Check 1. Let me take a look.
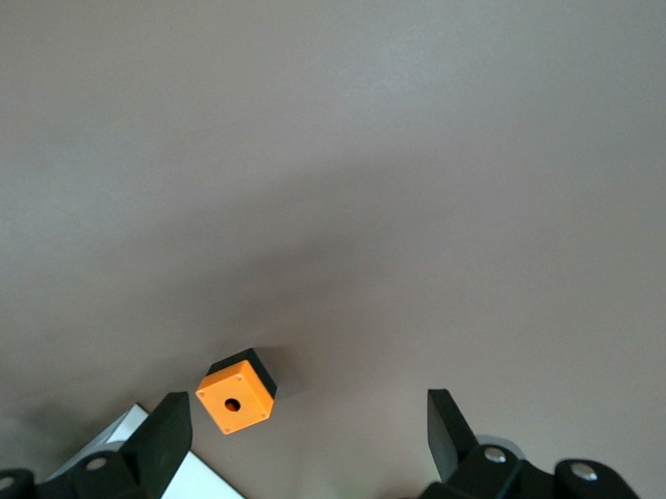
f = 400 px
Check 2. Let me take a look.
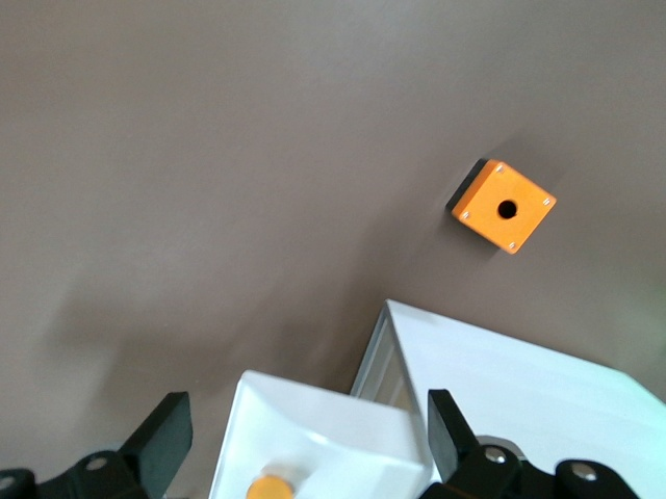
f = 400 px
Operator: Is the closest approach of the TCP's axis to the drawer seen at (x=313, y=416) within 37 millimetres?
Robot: no
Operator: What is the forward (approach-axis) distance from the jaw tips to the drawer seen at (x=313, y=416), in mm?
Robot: ~132 millimetres
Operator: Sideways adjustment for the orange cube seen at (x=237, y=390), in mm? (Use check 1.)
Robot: 113 millimetres to the left
